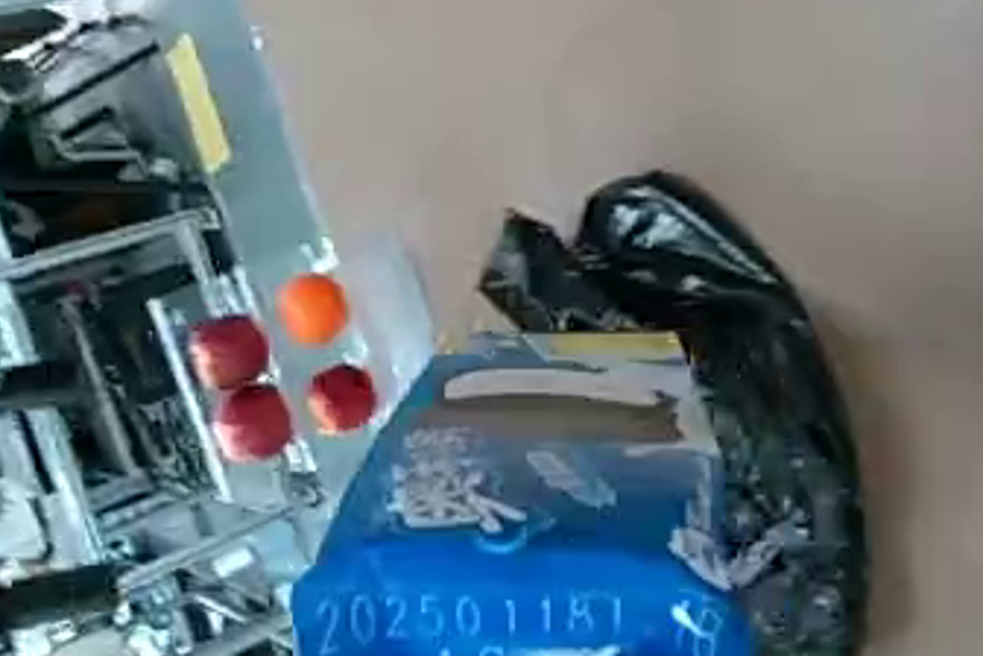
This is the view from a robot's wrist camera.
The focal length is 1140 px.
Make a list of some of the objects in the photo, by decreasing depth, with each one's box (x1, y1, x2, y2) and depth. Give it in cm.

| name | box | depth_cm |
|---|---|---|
| red apple | [187, 316, 269, 392] | 116.5 |
| orange fruit | [275, 272, 348, 346] | 116.4 |
| red apple | [214, 384, 293, 463] | 115.9 |
| red apple | [307, 363, 377, 433] | 115.2 |

